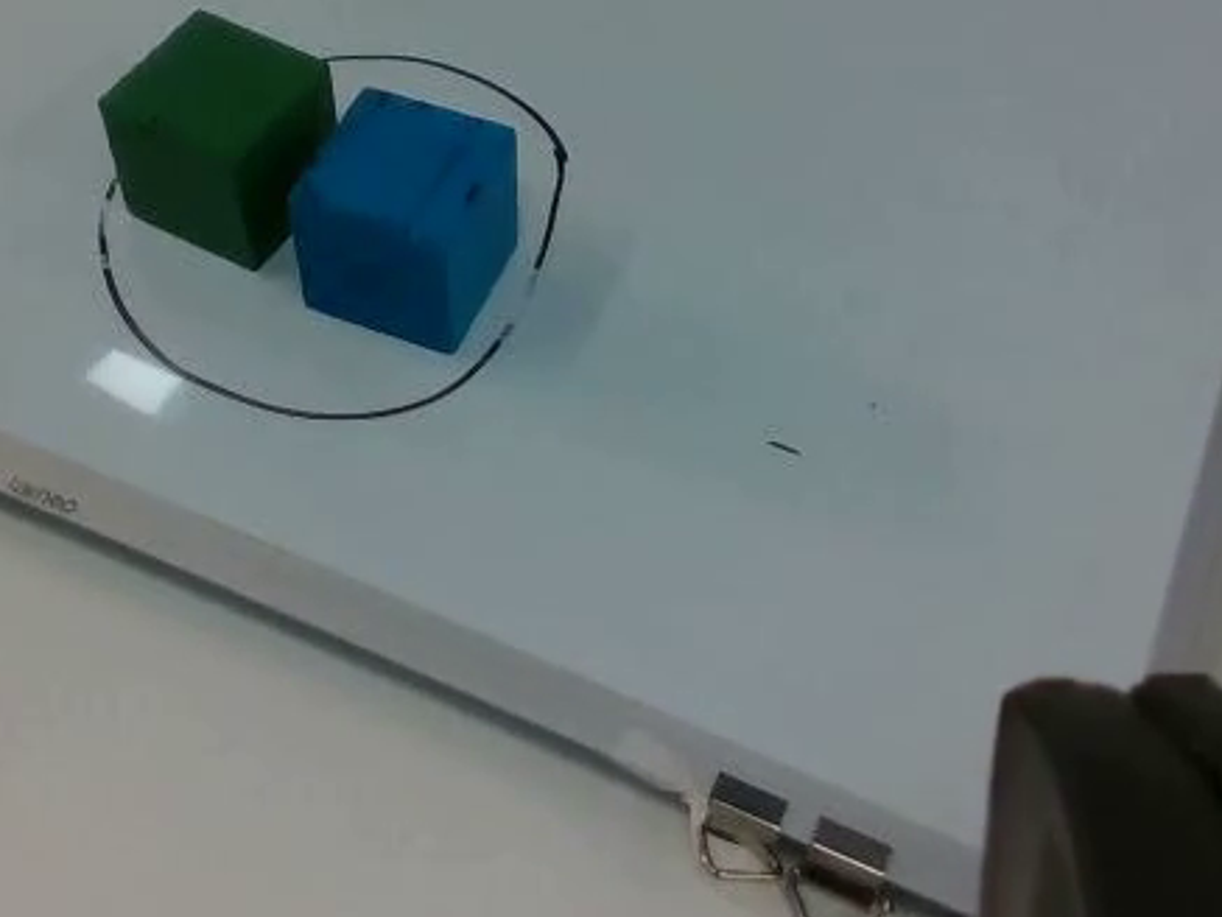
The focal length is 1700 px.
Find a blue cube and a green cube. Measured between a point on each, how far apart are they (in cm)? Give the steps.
Blue cube: pixel (401, 213), depth ≈ 46.2 cm
Green cube: pixel (213, 135), depth ≈ 49.0 cm
Offset in the image plane ≈ 6.0 cm
Depth offset = 49.0 - 46.2 = 2.8 cm
Distance = sqrt(offset in the image plane^2 + depth offset^2) = sqrt(6.0^2 + 2.8^2) = 6.6 cm
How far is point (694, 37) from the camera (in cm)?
59.1
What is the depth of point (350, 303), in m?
0.496
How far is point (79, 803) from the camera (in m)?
0.413
